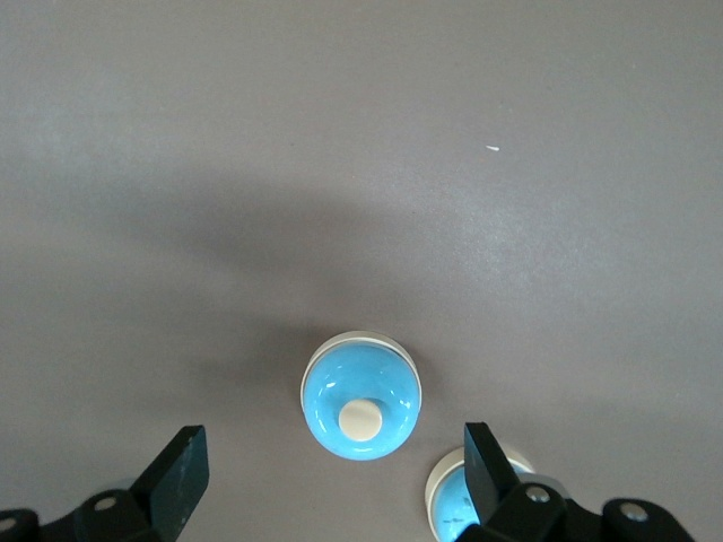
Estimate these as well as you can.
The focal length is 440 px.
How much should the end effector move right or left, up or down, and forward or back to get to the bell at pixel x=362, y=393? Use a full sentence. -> Seen from the gripper's frame, the fingertips reach the bell at pixel x=362, y=393 by moving 1 centimetre to the right, 0 centimetres up and 3 centimetres forward.
